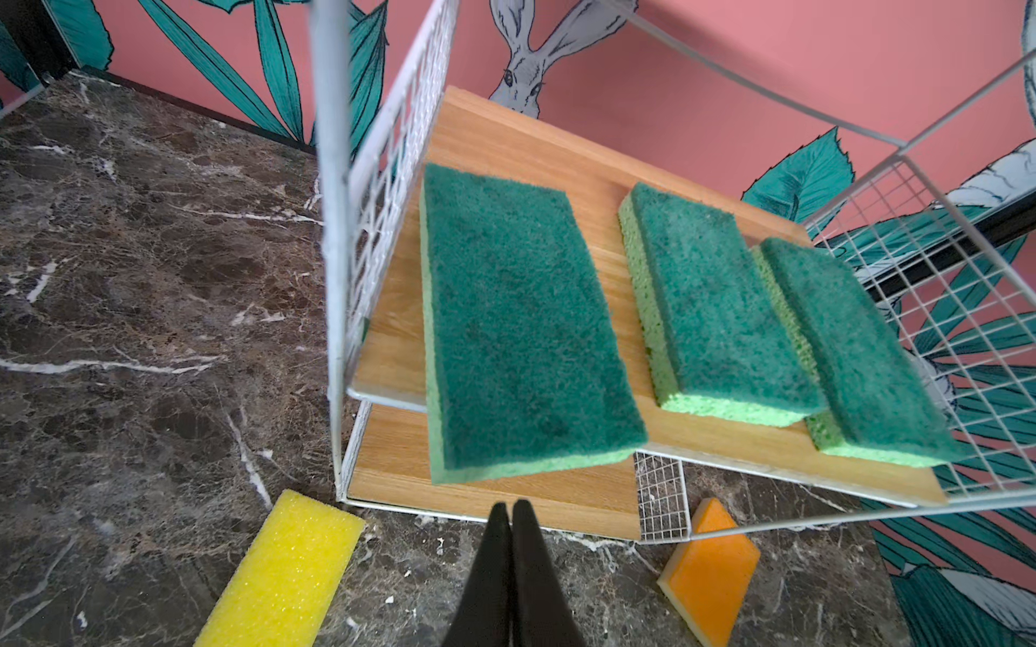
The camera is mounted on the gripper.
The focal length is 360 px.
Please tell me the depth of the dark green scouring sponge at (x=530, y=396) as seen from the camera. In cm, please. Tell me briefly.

The dark green scouring sponge at (x=530, y=396) has a depth from the camera of 11.2 centimetres.

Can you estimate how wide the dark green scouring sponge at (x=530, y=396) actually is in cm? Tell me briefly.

To fit around the dark green scouring sponge at (x=530, y=396), the fingers should spread 6.8 centimetres.

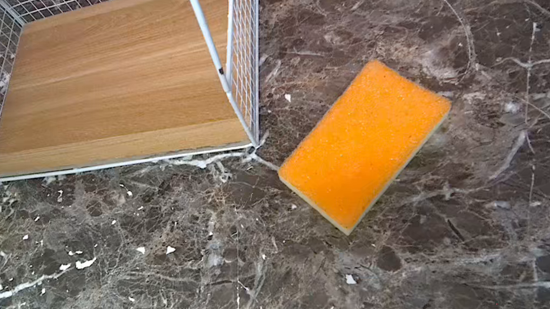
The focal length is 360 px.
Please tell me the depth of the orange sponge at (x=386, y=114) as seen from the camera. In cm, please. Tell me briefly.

The orange sponge at (x=386, y=114) has a depth from the camera of 27.5 centimetres.

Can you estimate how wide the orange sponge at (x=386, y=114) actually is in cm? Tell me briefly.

To fit around the orange sponge at (x=386, y=114), the fingers should spread 7.0 centimetres.

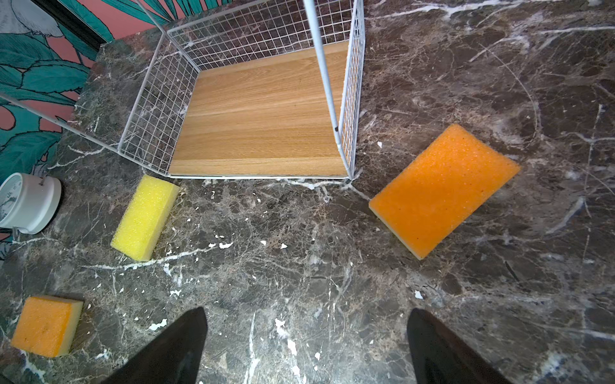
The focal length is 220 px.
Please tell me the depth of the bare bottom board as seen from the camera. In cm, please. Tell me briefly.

The bare bottom board has a depth from the camera of 31.3 centimetres.

